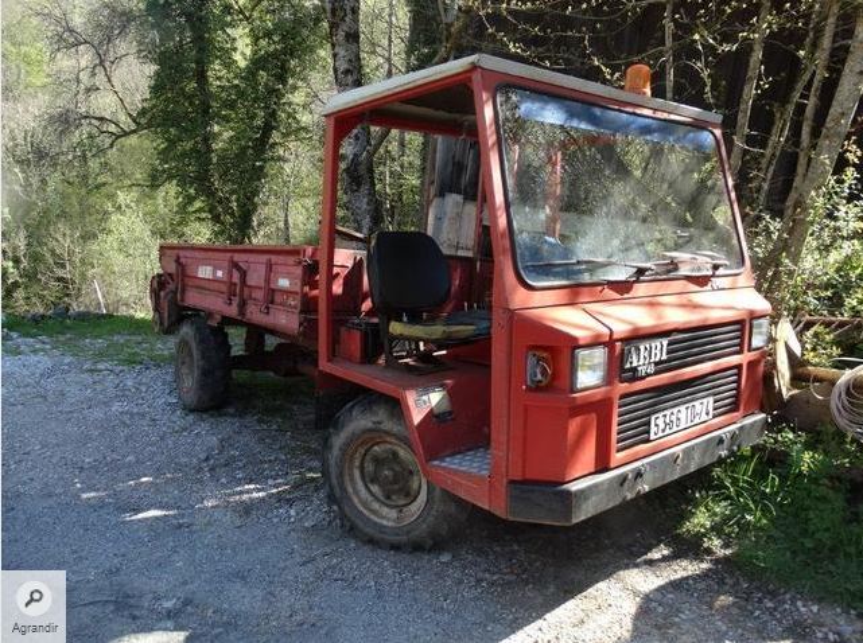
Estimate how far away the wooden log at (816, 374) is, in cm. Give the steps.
Edge pixels: (794, 372), (840, 377)
Real size ≈ 29.0 cm
Size in pixels = √((840 − 794)² + (377 − 372)²) = 46 px
Focal length ≈ 710 px
Distance from the camera = focal length × real size / size in pixels = 710 × 29.0 / 46 = 447.6 cm
